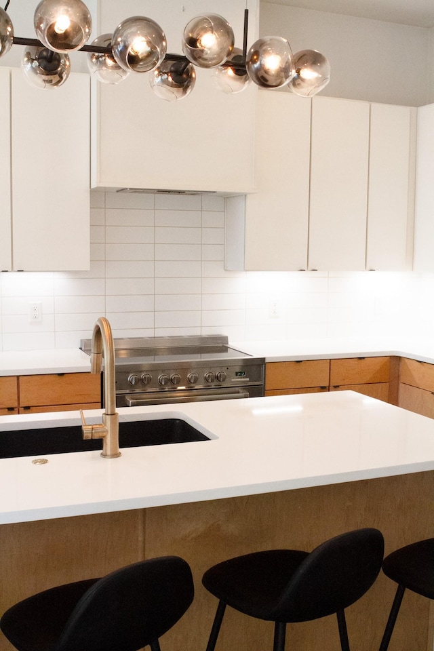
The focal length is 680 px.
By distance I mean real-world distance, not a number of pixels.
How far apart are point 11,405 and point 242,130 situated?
6.79 ft

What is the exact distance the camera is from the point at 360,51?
15.9 ft

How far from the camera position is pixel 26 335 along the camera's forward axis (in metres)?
4.18

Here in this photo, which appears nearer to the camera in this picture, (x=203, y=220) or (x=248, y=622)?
(x=248, y=622)

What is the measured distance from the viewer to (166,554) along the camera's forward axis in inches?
81.1

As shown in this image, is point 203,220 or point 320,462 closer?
point 320,462

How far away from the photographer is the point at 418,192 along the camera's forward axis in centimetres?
471

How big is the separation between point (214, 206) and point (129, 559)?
2.96 metres

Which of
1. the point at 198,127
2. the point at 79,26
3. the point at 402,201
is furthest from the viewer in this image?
the point at 402,201

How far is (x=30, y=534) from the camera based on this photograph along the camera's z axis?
192 centimetres

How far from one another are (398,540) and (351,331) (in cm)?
273

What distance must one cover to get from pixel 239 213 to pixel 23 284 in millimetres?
1412

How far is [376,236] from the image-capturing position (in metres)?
4.61

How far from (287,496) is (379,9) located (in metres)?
3.72

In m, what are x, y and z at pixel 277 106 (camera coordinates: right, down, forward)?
(0.37, -1.37, 4.25)

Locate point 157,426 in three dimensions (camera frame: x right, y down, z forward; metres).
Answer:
(-0.22, 0.38, 2.57)

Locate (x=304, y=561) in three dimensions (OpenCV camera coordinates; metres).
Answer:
(0.22, 0.60, 1.72)

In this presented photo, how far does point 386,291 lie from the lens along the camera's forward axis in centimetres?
509

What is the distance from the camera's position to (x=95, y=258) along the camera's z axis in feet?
14.1

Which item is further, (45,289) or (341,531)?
(45,289)

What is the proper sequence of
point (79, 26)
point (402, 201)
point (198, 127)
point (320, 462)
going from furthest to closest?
point (402, 201), point (198, 127), point (320, 462), point (79, 26)

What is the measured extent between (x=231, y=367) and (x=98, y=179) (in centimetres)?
131

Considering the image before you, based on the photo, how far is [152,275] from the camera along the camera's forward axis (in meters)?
4.45
